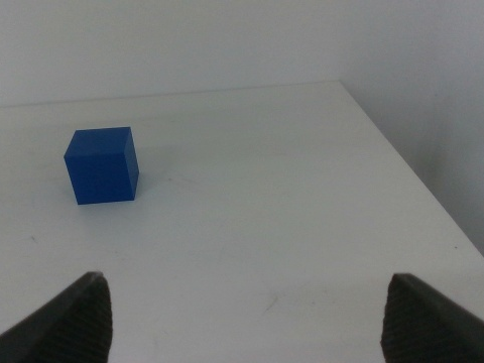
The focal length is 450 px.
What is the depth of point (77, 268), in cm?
34.3
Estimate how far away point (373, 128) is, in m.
0.510
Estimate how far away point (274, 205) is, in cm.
39.7
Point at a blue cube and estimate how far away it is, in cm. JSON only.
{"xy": [102, 166], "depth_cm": 39.3}
